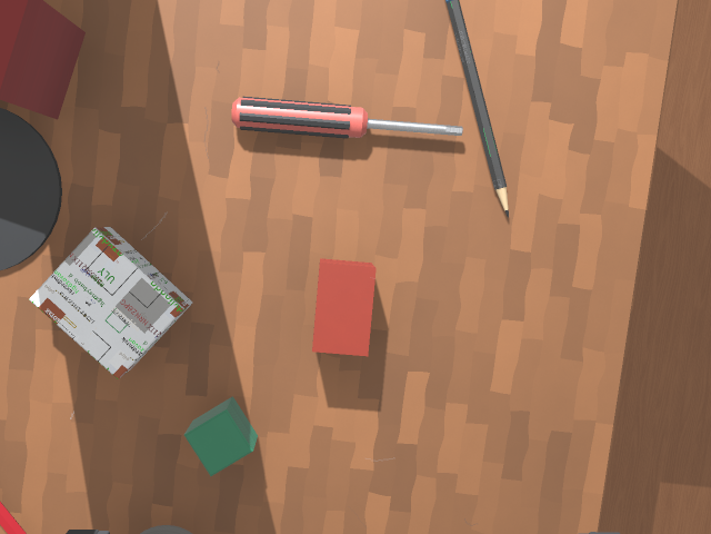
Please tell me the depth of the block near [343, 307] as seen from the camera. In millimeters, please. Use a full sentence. From the lens, the block near [343, 307] is about 368 millimetres away.
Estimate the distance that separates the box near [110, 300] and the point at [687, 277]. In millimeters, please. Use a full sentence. A string stretched from the box near [110, 300] to the point at [687, 277] would measure 1306 millimetres.
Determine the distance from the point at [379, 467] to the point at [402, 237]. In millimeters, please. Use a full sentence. The point at [379, 467] and the point at [402, 237] are 143 millimetres apart.
